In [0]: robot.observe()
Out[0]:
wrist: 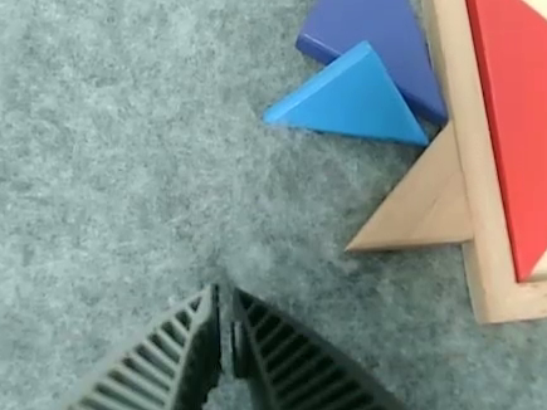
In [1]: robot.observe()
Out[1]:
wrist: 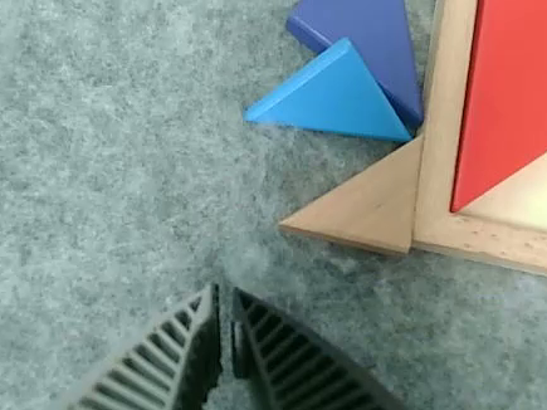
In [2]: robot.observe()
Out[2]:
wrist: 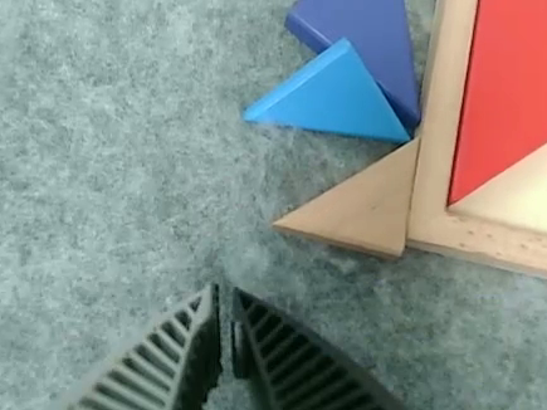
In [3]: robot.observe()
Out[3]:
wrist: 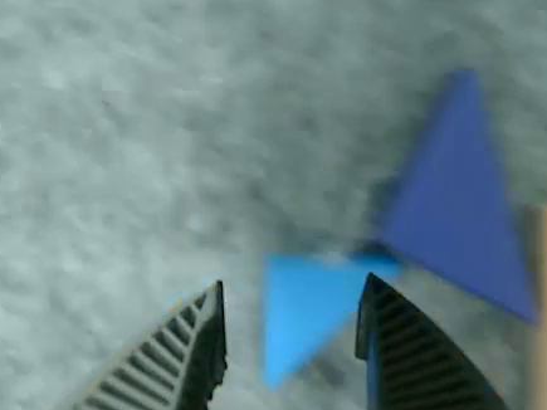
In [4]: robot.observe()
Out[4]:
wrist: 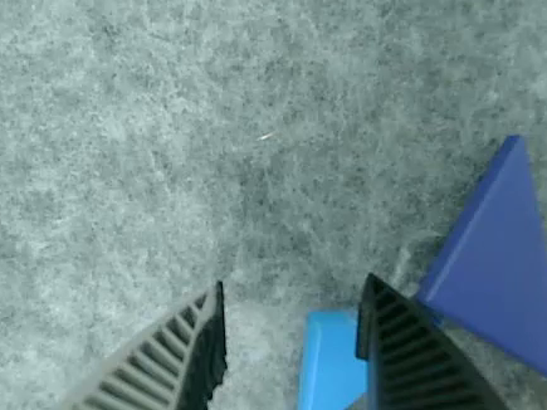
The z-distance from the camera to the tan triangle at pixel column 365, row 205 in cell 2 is 15.2 cm.
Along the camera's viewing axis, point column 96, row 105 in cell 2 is 15.5 cm out.
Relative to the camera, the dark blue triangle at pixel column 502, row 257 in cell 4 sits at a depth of 13.9 cm.
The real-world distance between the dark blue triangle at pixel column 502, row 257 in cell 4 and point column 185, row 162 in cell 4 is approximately 8.2 cm.
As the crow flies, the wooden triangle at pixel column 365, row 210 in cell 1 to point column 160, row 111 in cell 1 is 6.2 cm.
